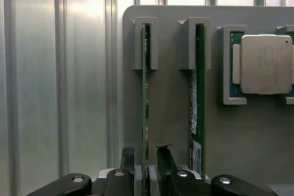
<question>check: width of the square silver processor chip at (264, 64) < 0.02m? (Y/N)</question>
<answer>N.</answer>
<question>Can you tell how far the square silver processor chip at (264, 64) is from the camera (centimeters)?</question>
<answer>That's 17.3cm.</answer>
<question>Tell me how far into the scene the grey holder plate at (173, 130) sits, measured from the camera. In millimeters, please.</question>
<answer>The depth is 186mm.</answer>
